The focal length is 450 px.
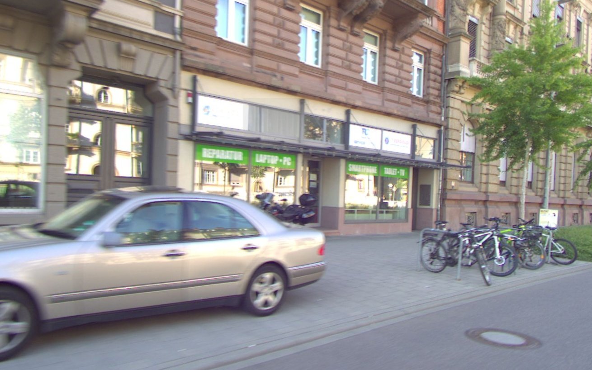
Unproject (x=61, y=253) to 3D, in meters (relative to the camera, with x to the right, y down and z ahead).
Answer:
(-2.12, 0.60, 3.96)

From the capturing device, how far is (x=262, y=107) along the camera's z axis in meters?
12.7

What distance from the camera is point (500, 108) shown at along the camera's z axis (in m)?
14.4

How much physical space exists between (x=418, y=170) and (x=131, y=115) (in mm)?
12386

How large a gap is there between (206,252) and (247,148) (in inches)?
307

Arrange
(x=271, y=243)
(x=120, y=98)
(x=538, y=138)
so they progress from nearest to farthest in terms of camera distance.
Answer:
(x=271, y=243) → (x=120, y=98) → (x=538, y=138)

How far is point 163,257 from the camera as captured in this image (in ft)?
14.8

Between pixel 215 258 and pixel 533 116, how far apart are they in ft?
40.4

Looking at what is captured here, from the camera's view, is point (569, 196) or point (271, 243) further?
point (569, 196)

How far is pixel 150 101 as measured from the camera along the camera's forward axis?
1154cm

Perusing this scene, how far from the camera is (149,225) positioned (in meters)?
5.42

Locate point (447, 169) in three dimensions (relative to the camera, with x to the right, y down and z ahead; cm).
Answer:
(636, -63, 1918)

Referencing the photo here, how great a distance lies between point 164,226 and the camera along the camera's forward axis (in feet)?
17.3

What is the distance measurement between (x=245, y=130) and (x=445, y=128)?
1025cm

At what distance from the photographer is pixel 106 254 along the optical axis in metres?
4.21

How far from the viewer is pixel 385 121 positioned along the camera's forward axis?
54.2 ft

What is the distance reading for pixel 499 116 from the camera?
49.3 ft

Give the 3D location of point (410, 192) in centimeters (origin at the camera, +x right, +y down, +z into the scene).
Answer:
(445, 31, 1763)

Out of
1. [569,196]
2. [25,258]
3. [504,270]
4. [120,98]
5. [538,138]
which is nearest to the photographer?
[25,258]

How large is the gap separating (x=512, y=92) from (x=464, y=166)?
7697 mm

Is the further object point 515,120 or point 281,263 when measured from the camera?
point 515,120

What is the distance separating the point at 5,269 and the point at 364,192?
14367 mm

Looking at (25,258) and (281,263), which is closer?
(25,258)
